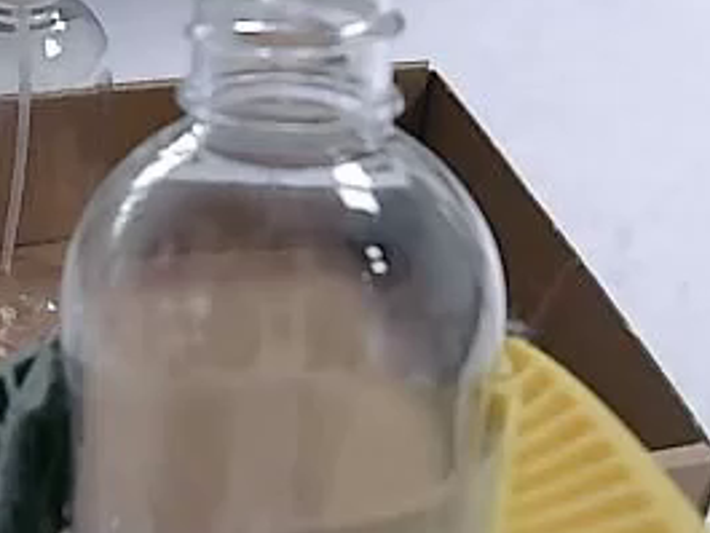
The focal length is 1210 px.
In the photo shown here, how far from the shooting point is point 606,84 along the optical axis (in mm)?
483

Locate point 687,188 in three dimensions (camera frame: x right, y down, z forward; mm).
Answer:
(115, -28, 437)

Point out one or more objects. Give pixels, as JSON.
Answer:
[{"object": "open bottle", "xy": [279, 279]}, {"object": "capped bottle", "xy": [17, 46]}]

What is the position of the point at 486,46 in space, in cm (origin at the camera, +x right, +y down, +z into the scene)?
(5.4, -9.0, 49.8)

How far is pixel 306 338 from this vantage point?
0.103 meters

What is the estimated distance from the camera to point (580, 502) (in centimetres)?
9.9

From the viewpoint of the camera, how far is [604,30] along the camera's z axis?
512 millimetres

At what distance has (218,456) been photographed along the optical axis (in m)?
0.105

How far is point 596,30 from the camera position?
0.512 m

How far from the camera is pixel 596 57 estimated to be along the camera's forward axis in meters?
0.497

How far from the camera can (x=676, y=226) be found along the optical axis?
1.383 ft
